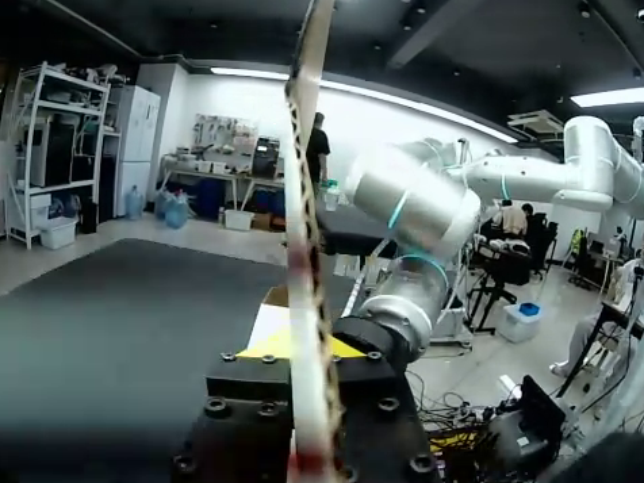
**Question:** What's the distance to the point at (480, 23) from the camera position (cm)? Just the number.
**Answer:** 239.2

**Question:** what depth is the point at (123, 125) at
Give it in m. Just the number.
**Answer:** 2.991

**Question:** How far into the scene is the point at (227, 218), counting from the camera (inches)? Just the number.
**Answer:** 155.5

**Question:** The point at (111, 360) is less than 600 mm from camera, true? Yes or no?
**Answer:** Yes.

